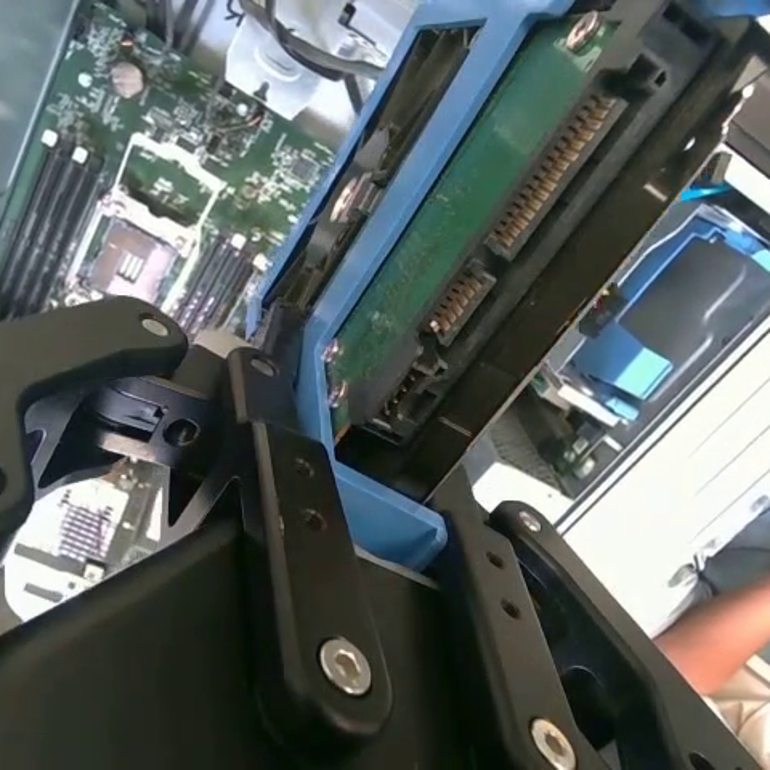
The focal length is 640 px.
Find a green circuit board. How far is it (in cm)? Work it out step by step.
Position in the image: (539, 89)
Edges: (344, 390), (567, 47)
Apparent size = sqrt((567 - 344)^2 + (390 - 47)^2) = 409 px
True size: about 6.8 cm
Depth = focal length * true size / apparent size = 640 * 6.8 / 409 = 10.6 cm
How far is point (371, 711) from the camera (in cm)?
6.2
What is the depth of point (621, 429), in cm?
38.2
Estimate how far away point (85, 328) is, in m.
0.098
